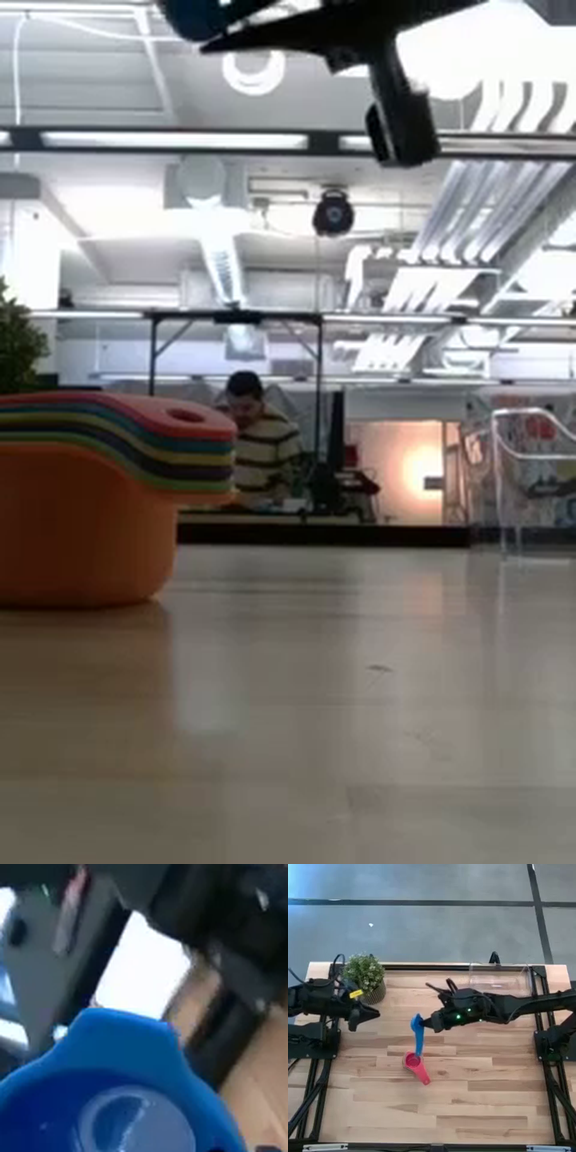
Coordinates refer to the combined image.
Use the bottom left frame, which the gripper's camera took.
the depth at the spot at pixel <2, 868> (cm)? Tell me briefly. Roughly 21.8 centimetres from the viewpoint.
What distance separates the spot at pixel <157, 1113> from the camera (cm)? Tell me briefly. I'd say 11.3 centimetres.
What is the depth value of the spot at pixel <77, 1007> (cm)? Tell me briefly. That's 93.2 centimetres.
